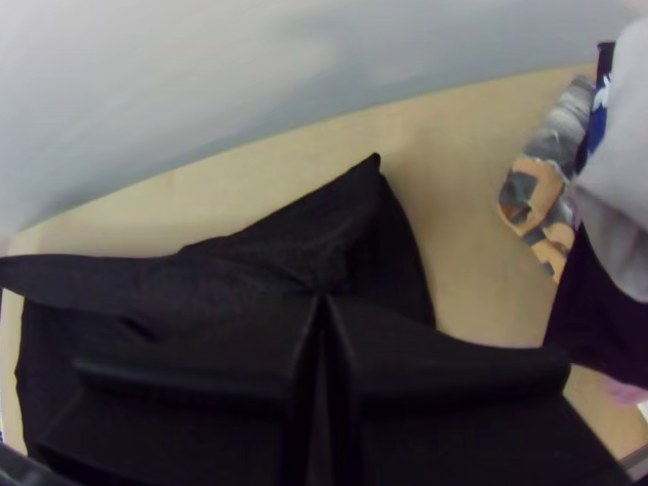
(1) In terms of depth, which comes first from the camera: the spot at (133, 63) or the spot at (510, 245)?
a. the spot at (510, 245)
b. the spot at (133, 63)
Solution: a
(2) Are the camera and the spot at (451, 333) separated by more than 56 cm?
a. No
b. Yes
Solution: a
(3) So is the spot at (495, 266) further from the camera than 34 cm, would you say?
a. Yes
b. No
Solution: b
(4) Depth reading at the spot at (454, 237)?
a. 12 cm
b. 8 cm
c. 17 cm
d. 25 cm
Solution: d
(5) Calculate the distance from the spot at (454, 237) to the spot at (510, 245).
a. 9 cm
b. 2 cm
c. 4 cm
Solution: c
